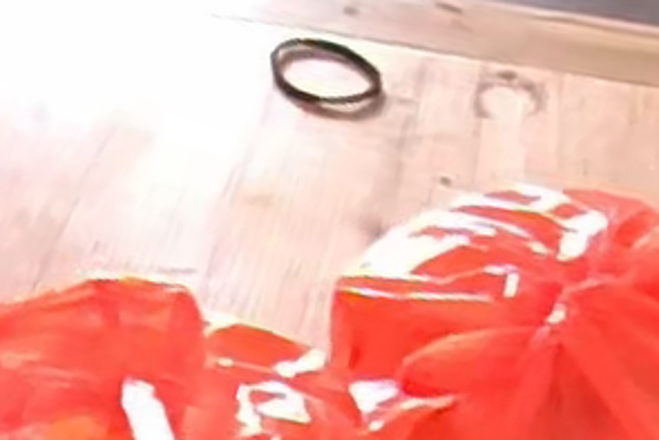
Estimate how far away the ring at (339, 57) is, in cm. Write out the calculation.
Endpoints: (269, 66), (383, 85)
Real size ≈ 7.1 cm
Size in the image = √((383 − 269)² + (85 − 66)²) = 116 px
Focal length ≈ 1470 px
Depth = focal length × real size / size in the image = 1470 × 7.1 / 116 = 90.0 cm
